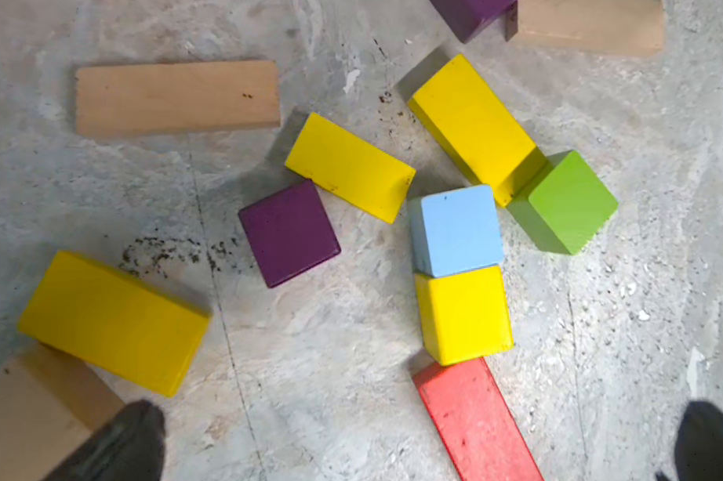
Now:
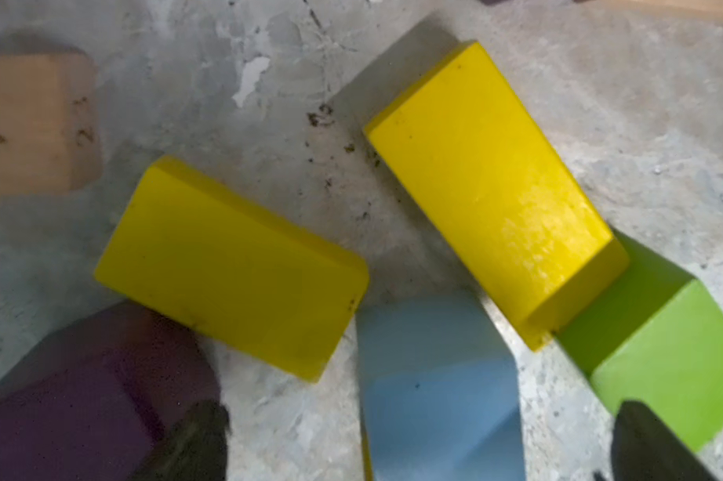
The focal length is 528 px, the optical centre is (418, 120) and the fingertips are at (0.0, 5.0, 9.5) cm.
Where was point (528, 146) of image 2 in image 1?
[491, 101]
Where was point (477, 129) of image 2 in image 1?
[465, 92]
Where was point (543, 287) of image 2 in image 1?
[503, 169]
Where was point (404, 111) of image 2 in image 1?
[428, 84]
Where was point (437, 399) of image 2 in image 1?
[455, 205]
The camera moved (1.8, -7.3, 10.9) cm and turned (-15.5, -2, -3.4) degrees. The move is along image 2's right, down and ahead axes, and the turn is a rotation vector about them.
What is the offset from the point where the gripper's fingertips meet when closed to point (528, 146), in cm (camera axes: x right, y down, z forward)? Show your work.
In image 1: (491, 101)
Lens distortion: small
With the camera's turn undone = (491, 101) rotated by (15.5, 2, 3.4) degrees = (519, -42)
Disparity in y = -42 - 146 = -188 px
Pixels from centre = -42 - 120 = -162 px
Depth = (focal length * move down - pixels from centre * move ahead) / disparity = (528 * (-7.3) - (-162) * 10.9) / (-188) = (-3854.4 - (-1765.8)) / (-188) = -2088.6 / (-188) = 11.1 cm
Right of the camera = (x - centre x) * depth / focal length = (528 - 418) * 11.1 / 528 = 2.3 cm
Down from the camera = (y - centre y) * depth / focal length = (146 - 120) * 11.1 / 528 = 0.5 cm
Offset = (right, down, depth) - fingertips = (2.3, 0.5, 11.1) - (0.0, 5.0, 9.5) = (2.3, -4.5, 1.6) cm
Would closing now pinch that exact spot? no
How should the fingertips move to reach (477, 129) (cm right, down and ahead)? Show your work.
In image 1: (465, 92)
Lens distortion: small
With the camera's turn undone = (465, 92) rotated by (15.5, 2, 3.4) degrees = (493, -54)
Disparity in y = -54 - 129 = -183 px
Pixels from centre = -54 - 120 = -174 px
Depth = (focal length * move down - pixels from centre * move ahead) / disparity = (528 * (-7.3) - (-174) * 10.9) / (-183) = (-3854.4 - (-1896.6)) / (-183) = -1957.8 / (-183) = 10.7 cm
Right of the camera = (x - centre x) * depth / focal length = (477 - 418) * 10.7 / 528 = 1.2 cm
Down from the camera = (y - centre y) * depth / focal length = (129 - 120) * 10.7 / 528 = 0.2 cm
Offset = (right, down, depth) - fingertips = (1.2, 0.2, 10.7) - (0.0, 5.0, 9.5) = (1.2, -4.8, 1.2) cm
Would closing now pinch that exact spot? no
